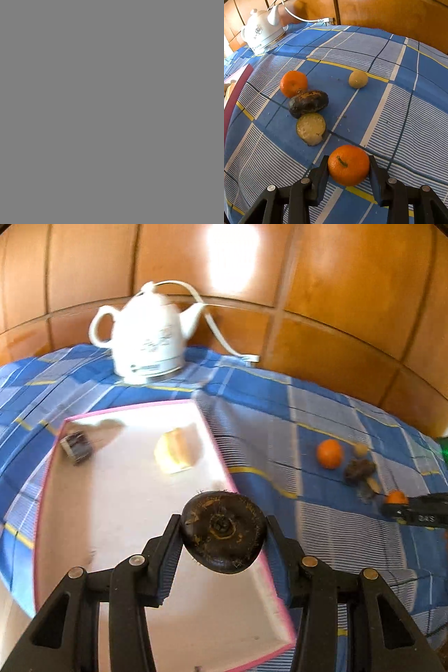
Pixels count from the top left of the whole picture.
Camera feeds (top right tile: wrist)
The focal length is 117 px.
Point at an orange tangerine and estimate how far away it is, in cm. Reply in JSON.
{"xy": [348, 164], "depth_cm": 9.3}
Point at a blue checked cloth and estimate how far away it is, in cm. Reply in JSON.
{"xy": [426, 108], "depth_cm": 14.1}
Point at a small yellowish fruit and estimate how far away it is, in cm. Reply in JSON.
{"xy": [358, 78], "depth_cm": 14.9}
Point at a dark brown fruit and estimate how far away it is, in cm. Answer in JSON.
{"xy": [308, 103], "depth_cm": 11.0}
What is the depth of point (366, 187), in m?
0.109
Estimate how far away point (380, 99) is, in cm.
15.0
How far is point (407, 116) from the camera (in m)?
0.138
